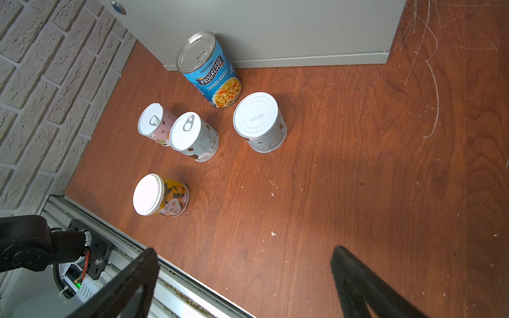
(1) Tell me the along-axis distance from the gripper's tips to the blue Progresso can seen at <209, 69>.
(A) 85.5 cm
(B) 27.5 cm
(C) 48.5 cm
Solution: B
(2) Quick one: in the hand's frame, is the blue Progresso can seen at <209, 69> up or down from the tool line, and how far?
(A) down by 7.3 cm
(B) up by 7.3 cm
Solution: B
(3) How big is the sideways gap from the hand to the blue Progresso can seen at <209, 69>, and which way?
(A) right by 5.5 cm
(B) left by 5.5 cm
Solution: B
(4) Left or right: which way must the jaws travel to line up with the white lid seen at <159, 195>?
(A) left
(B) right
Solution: A
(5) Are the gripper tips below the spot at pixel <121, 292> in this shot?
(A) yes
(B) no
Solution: B
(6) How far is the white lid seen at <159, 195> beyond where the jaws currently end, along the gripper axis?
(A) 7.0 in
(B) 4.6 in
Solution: A
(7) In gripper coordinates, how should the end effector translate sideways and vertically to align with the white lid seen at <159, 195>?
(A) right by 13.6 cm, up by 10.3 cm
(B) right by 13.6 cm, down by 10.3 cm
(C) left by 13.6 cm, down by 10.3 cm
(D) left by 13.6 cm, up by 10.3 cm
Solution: C
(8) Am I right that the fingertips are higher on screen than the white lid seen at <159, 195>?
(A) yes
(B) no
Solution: B
